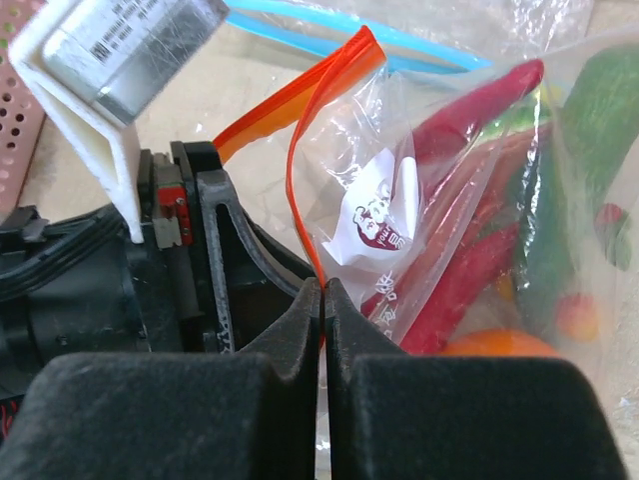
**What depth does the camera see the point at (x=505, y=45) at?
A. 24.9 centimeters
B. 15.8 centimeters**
A. 24.9 centimeters

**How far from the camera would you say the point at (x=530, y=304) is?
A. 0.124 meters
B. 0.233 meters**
B. 0.233 meters

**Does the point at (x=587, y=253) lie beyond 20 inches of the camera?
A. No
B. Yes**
A. No

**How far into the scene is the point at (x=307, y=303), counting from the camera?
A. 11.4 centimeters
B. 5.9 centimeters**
A. 11.4 centimeters

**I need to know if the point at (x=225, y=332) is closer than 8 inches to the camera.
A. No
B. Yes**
B. Yes

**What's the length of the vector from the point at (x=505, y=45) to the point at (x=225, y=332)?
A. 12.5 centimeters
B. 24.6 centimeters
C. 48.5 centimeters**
B. 24.6 centimeters

